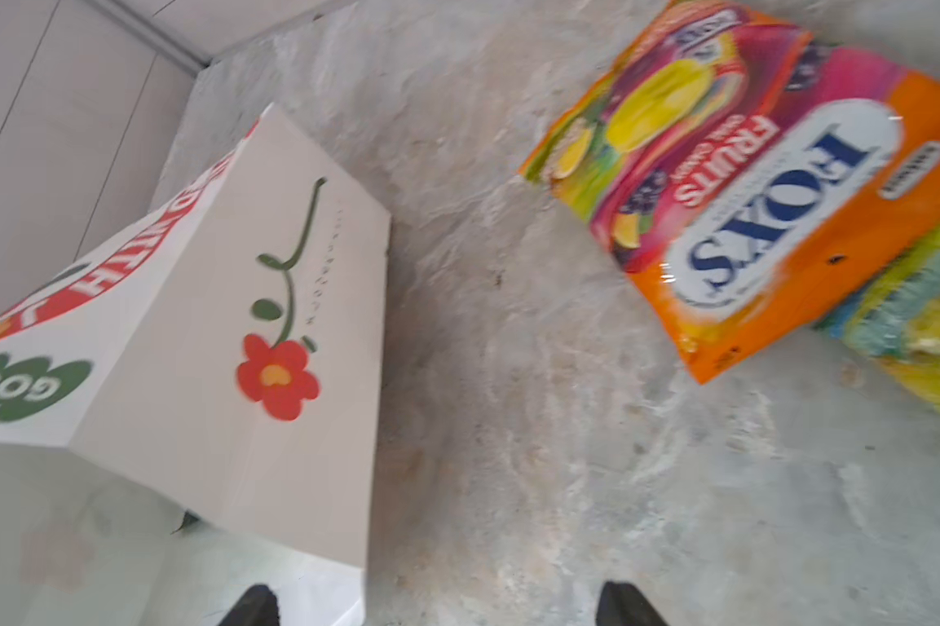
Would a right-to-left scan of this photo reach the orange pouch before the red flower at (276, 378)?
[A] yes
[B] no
A

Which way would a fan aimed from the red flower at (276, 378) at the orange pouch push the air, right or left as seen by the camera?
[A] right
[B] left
A

